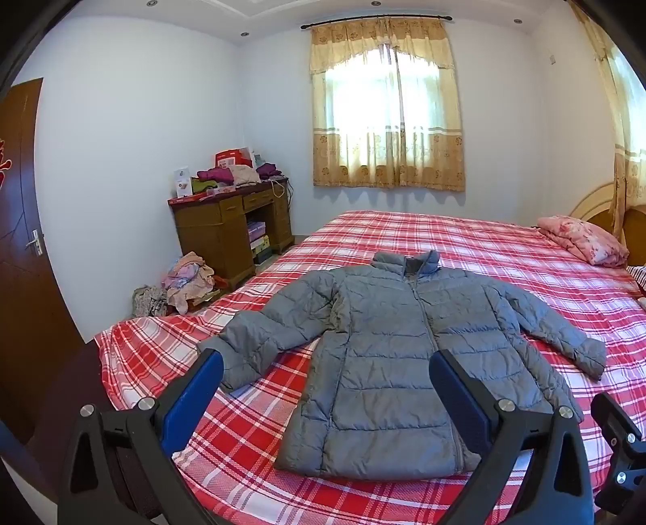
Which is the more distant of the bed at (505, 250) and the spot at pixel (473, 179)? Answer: the spot at pixel (473, 179)
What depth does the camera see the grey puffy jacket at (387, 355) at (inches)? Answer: approx. 16.6 in
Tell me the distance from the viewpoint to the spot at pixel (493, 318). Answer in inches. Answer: approx. 17.1 in
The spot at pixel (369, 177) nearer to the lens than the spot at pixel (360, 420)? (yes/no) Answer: no
